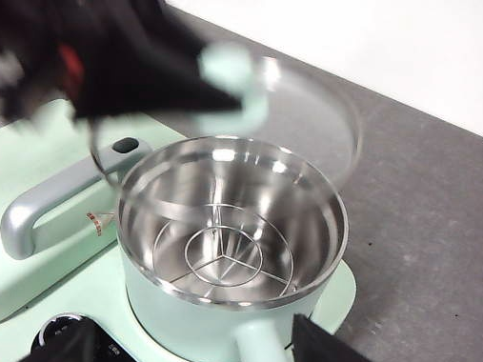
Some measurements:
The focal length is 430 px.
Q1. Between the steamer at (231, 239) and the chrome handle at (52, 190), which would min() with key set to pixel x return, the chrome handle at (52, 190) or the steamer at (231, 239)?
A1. the chrome handle

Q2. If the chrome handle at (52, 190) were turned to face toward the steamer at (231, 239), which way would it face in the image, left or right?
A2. right

